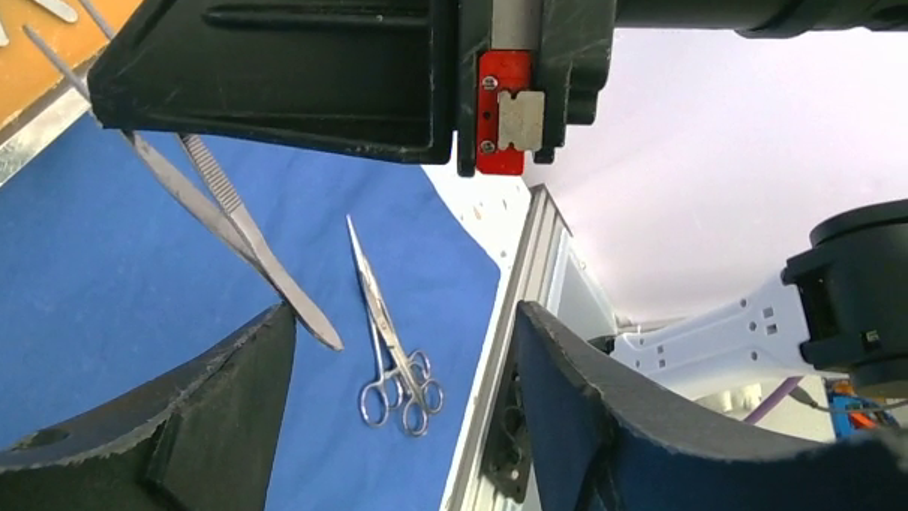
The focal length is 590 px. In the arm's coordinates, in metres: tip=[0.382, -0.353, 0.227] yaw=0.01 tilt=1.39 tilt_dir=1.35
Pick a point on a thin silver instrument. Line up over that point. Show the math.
Thin silver instrument: pixel (406, 385)
Where the gripper would land: (56, 383)
Gap right in the picture ≈ 0.250 m
Gap up in the picture ≈ 0.030 m
Picture right, in the arm's axes = (cos(yaw), sin(yaw)) = (cos(0.01), sin(0.01)) = (1.000, 0.010)
Picture up, in the arm's axes = (-sin(yaw), cos(yaw)) = (-0.010, 1.000)
Move = gap right × picture right + gap up × picture up = 0.250 × (1.000, 0.010) + 0.030 × (-0.010, 1.000) = (0.250, 0.033) m
Goal = tip + move = (0.382, -0.353) + (0.250, 0.033) = (0.632, -0.320) m
Distance to move = √(0.250² + 0.033²) = 0.252 m
Lined up before the move (within 0.02 m)? 0.252 ≥ 0.02, so no
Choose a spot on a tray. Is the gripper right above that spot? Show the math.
Tray: pixel (6, 116)
Where the gripper would land: (56, 383)
Gap right in the picture ≈ -0.053 m
Gap up in the picture ≈ 0.115 m
Picture right, in the arm's axes = (cos(yaw), sin(yaw)) = (cos(0.01), sin(0.01)) = (1.000, 0.010)
Picture up, in the arm's axes = (-sin(yaw), cos(yaw)) = (-0.010, 1.000)
Move = gap right × picture right + gap up × picture up = -0.053 × (1.000, 0.010) + 0.115 × (-0.010, 1.000) = (-0.054, 0.114) m
Goal = tip + move = (0.382, -0.353) + (-0.054, 0.114) = (0.328, -0.239) m
Distance to move = √((-0.054)² + 0.114²) = 0.126 m
Lined up (within 0.02 m)? 0.126 ≥ 0.02, so no
